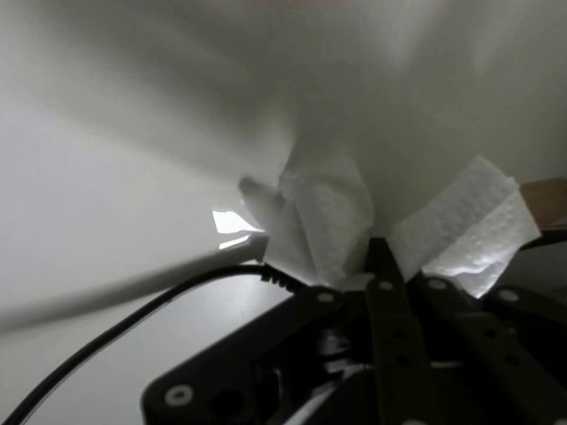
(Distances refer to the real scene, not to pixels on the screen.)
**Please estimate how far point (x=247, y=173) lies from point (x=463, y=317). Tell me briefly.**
Around 7.7 centimeters, point to point.

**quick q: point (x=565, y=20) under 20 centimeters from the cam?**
yes

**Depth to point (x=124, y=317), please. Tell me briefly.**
Somewhere near 16.2 centimeters.

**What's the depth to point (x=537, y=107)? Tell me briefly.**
About 15.6 centimeters from the camera.

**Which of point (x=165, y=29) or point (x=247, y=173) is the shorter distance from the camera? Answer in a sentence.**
Pretty sure it's point (x=165, y=29).

